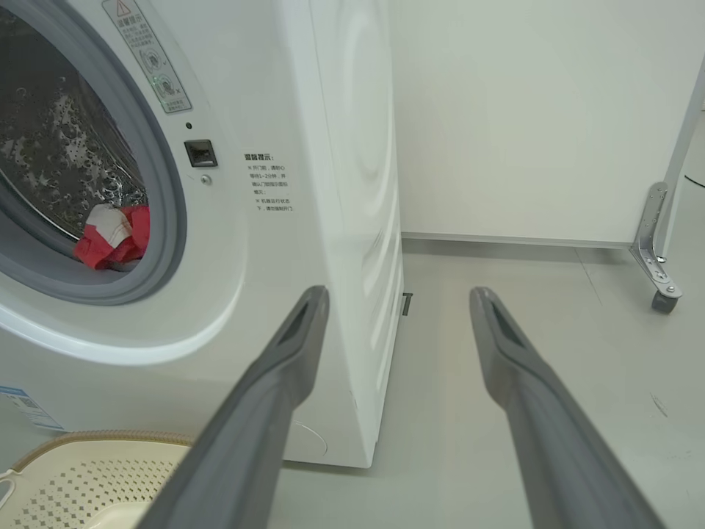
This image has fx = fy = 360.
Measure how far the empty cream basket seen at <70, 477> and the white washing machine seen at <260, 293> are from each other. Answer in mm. 398 mm
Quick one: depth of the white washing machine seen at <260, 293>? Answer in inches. 13 in, roughly.
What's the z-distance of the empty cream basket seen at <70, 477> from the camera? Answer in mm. The empty cream basket seen at <70, 477> sits about 475 mm away.
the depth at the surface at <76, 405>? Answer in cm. The surface at <76, 405> sits about 54 cm away.
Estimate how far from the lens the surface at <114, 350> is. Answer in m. Looks like 0.46 m.
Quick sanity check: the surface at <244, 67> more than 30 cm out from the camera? No
